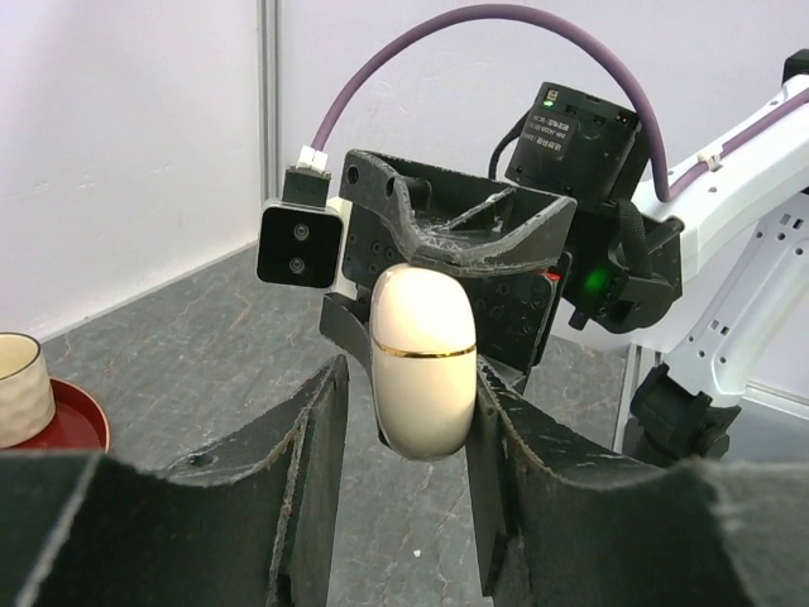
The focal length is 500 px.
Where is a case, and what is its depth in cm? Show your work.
Pixel: (424, 361)
Opposite edges: (420, 268), (426, 461)
Size in pixels = sqrt((426 - 420)**2 + (461 - 268)**2) = 193 px
Actual size ~ 4.5 cm
Distance from the camera = focal length * actual size / size in pixels = 500 * 4.5 / 193 = 11.7 cm
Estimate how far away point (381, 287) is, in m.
0.119
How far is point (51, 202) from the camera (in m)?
0.630
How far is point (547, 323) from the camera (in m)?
0.199
